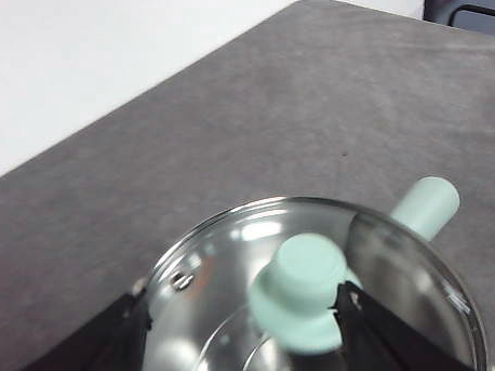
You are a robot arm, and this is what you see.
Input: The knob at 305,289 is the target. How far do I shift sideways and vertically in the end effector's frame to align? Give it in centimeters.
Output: right by 2.4 centimeters, then down by 3.7 centimeters
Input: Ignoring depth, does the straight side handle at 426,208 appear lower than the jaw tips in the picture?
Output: no
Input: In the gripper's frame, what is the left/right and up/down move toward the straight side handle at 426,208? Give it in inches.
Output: right by 4.5 inches, then down by 2.1 inches
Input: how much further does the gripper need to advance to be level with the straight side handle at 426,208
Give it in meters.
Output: 0.181 meters
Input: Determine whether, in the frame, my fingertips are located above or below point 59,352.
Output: above
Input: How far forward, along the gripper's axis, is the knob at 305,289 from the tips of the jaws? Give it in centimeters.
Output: 6.2 centimeters
